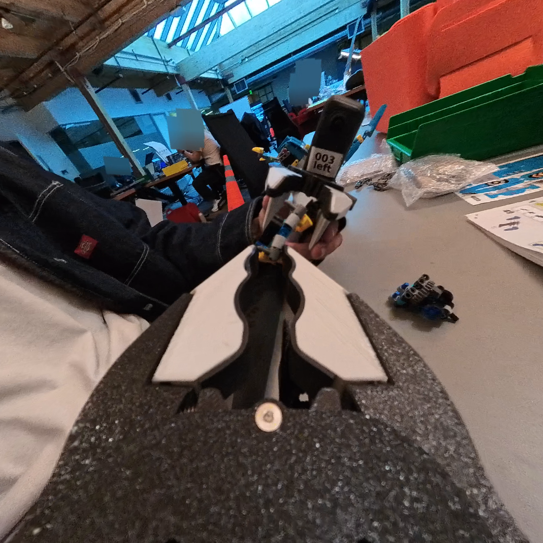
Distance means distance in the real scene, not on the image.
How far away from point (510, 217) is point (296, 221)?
328 mm

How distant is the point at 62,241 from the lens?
33.6 cm

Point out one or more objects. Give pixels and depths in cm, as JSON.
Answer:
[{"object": "grey table", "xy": [458, 368], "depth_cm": 18.5}]

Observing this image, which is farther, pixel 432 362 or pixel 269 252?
pixel 432 362

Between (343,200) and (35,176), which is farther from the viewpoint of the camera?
(35,176)

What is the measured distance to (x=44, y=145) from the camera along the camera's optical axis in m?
4.783

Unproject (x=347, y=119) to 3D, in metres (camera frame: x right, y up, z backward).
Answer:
(0.083, 0.166, -0.248)

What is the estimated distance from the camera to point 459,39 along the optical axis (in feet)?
1.617

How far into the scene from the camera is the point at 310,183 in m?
0.255

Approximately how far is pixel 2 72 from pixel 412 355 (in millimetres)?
7201

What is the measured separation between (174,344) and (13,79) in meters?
7.245

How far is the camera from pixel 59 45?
13.043 feet

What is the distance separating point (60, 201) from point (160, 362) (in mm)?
398

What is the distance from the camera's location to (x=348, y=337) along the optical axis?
0.246ft

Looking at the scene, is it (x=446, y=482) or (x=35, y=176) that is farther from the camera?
(x=35, y=176)

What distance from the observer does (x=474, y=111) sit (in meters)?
0.397

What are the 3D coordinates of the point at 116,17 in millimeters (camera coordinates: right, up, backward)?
(-2556, 4182, -3753)

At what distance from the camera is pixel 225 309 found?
0.086 m
